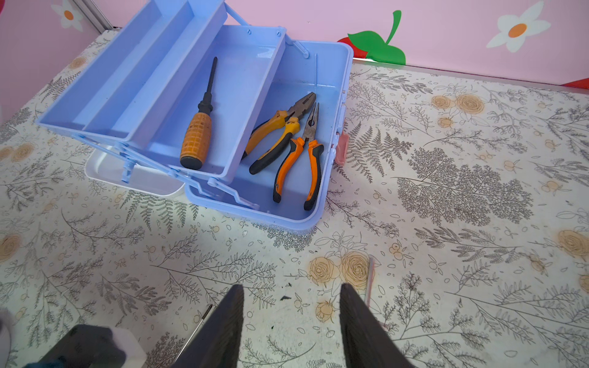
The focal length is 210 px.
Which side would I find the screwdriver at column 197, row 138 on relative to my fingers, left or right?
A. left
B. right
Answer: A
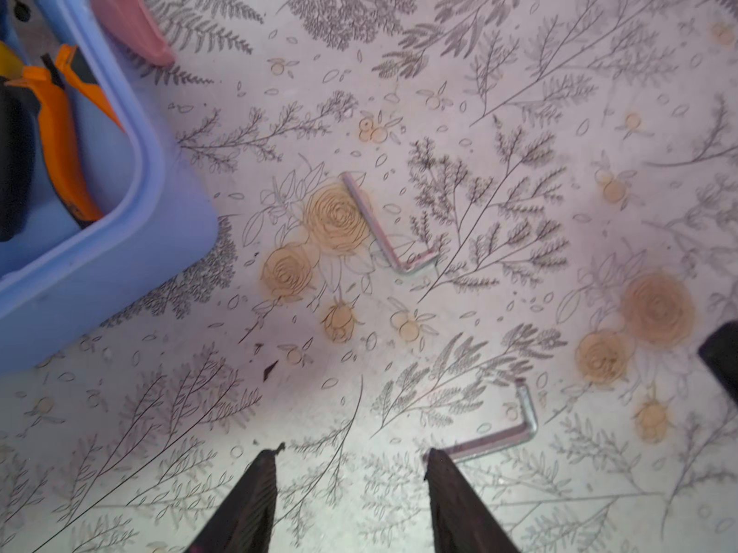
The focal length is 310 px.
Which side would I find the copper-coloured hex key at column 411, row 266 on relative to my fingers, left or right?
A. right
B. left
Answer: A
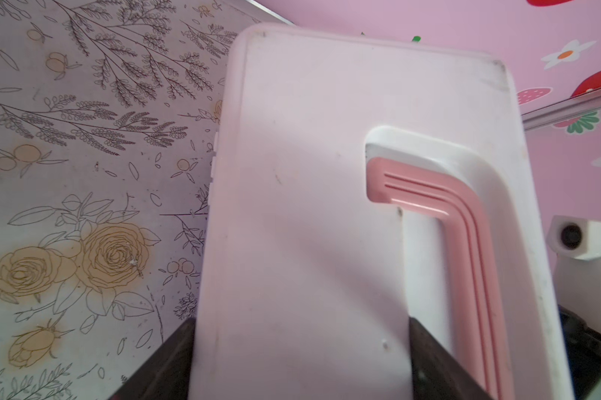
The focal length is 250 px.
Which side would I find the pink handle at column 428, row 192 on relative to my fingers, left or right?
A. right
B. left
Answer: A
